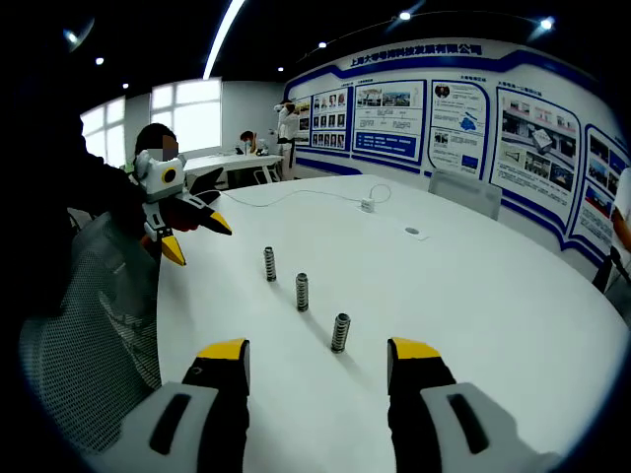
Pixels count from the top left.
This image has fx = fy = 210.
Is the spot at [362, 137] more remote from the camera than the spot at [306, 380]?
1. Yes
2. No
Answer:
1.
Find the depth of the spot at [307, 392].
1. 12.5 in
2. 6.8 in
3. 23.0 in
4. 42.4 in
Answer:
2.
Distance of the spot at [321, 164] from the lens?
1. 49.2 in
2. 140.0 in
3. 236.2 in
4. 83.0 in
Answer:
2.
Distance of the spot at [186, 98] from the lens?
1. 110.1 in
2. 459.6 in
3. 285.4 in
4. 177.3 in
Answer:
1.
